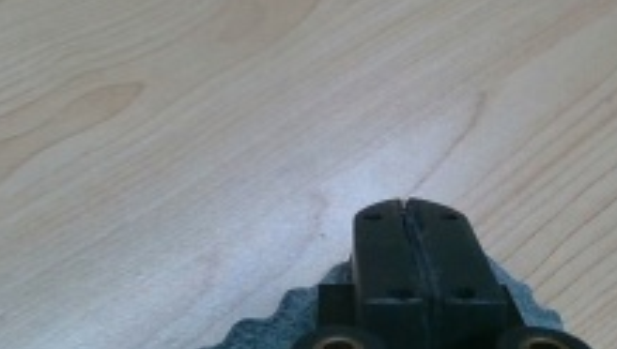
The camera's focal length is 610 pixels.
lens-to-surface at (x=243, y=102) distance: 7.1 inches
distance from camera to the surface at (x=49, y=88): 7.0 inches
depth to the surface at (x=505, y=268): 6.3 inches
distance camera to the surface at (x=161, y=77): 7.2 inches
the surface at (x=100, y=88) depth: 7.0 inches
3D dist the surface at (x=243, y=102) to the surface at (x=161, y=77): 1.0 inches
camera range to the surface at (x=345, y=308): 3.7 inches
